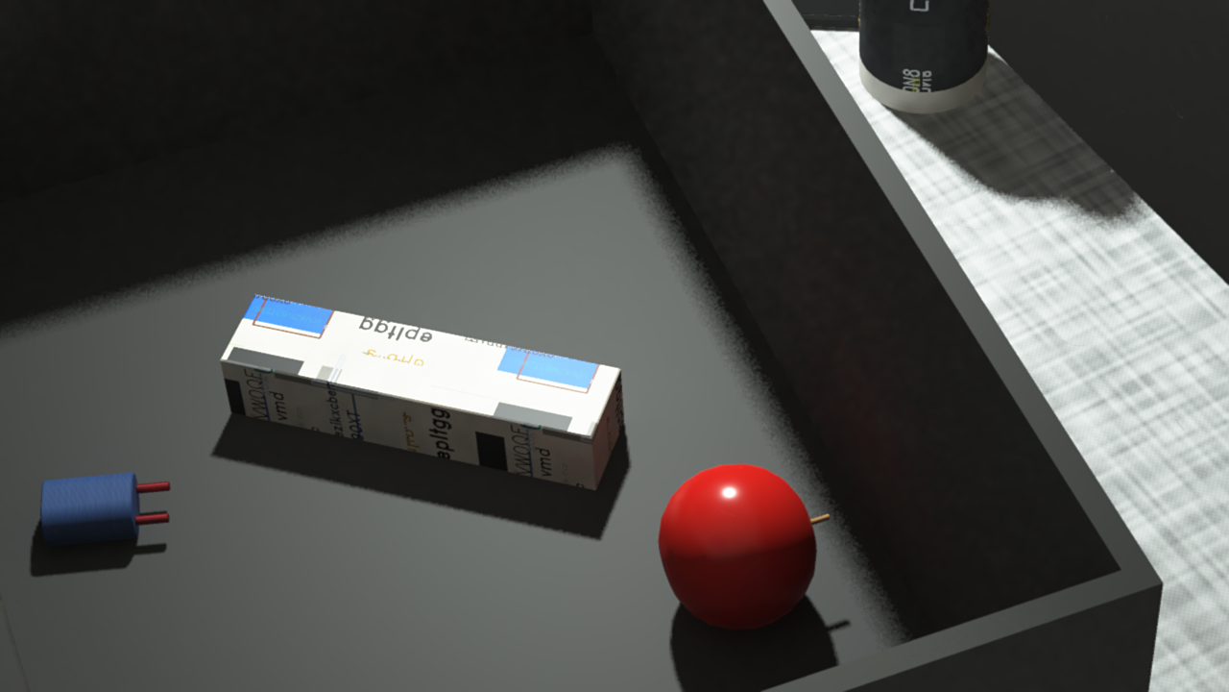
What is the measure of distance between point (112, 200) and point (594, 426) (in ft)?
1.043

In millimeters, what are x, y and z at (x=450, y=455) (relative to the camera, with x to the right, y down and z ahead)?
(-76, 51, 1429)

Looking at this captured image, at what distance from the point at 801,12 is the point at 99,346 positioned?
0.412m

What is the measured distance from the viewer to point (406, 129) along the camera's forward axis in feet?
5.202

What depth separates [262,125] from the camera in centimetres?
159.0

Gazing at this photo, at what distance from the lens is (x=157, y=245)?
5.042 ft

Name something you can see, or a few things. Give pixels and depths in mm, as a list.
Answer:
- plug [95,508]: 1394 mm

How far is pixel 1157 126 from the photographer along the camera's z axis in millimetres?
1732

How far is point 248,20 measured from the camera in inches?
60.56

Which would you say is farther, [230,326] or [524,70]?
[524,70]

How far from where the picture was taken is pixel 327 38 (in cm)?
156.5

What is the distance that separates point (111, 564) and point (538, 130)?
1.103 ft

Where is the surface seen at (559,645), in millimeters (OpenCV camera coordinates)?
(-24, 132, 1356)

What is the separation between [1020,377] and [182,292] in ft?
1.675

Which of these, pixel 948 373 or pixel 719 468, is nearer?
pixel 948 373

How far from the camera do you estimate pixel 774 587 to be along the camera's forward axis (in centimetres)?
131.4

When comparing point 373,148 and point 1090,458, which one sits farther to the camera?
point 373,148

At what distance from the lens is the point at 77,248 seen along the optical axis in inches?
60.56
